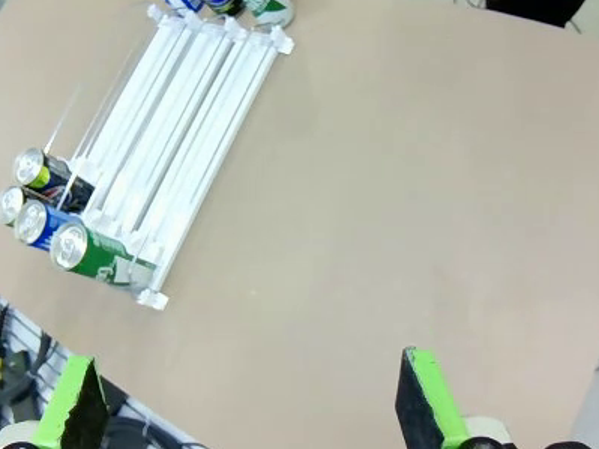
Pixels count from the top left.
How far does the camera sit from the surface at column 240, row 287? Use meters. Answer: 0.617
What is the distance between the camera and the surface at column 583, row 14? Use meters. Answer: 1.471
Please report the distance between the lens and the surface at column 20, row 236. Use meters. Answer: 0.566
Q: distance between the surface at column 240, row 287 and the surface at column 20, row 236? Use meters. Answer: 0.261
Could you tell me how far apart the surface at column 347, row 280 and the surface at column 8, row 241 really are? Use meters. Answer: 0.541
